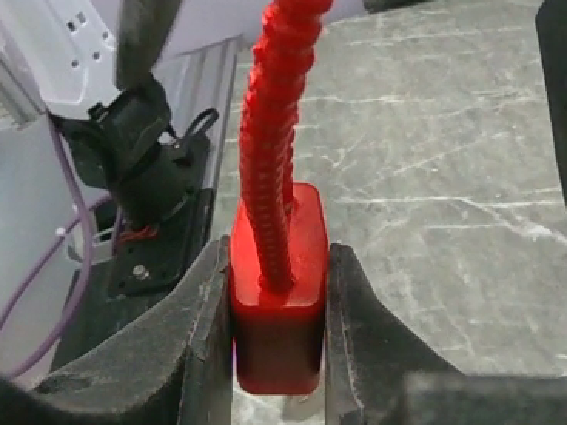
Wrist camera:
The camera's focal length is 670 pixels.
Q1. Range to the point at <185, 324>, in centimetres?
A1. Approx. 9.8 centimetres

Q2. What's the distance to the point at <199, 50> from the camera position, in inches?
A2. Approx. 33.6 inches

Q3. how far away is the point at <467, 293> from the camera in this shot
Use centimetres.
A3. Approx. 45.1 centimetres

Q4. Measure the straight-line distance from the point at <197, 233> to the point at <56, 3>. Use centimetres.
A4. Approx. 22.7 centimetres

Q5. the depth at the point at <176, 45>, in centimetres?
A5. Approx. 85.7 centimetres

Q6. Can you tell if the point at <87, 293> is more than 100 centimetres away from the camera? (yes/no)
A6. No

